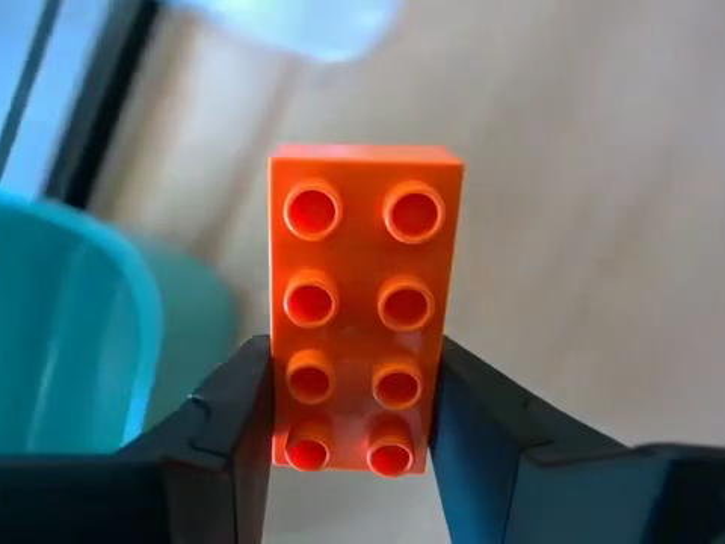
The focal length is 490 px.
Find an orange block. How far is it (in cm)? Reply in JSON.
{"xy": [363, 204], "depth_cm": 8.0}
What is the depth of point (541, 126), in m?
0.199
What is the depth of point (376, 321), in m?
0.086
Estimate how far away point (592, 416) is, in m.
0.190
